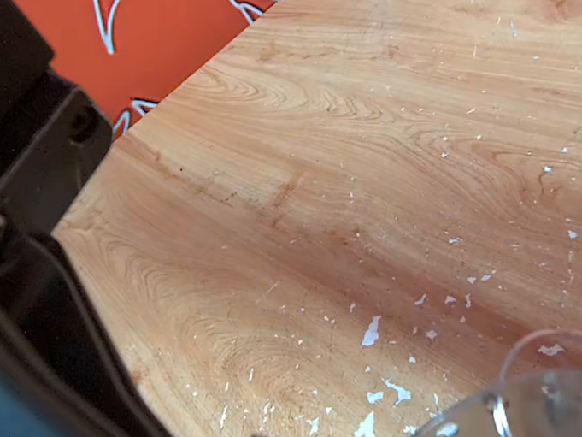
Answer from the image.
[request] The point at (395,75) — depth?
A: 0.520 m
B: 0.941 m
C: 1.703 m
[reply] A
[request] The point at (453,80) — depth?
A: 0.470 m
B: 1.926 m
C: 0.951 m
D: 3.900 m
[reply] A
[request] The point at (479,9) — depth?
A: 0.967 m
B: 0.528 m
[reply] B
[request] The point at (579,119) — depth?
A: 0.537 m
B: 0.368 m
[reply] B
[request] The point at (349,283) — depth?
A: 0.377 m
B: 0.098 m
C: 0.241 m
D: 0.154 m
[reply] A
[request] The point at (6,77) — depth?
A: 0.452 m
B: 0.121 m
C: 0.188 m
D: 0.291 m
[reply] B
